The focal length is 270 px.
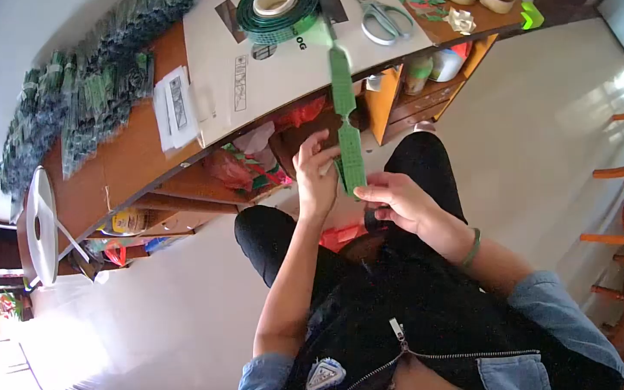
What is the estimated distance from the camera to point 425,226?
32.6cm

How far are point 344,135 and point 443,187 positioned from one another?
10.49 inches

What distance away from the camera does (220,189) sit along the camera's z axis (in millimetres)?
940

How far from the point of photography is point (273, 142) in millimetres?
856

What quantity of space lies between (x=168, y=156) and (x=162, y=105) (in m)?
0.105

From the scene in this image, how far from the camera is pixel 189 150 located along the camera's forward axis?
0.399 m

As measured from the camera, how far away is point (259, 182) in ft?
3.515

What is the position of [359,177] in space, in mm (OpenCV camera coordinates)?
(68, -25, 379)

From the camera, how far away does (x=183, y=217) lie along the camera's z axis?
918mm

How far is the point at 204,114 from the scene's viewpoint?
1.299ft

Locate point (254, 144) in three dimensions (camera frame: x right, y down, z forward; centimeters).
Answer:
(-18.8, -16.0, 83.0)

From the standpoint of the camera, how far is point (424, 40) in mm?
332

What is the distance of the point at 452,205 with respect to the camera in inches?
19.48

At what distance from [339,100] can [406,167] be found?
10.40 inches

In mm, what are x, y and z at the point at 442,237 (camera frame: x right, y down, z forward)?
(172, 59, 319)
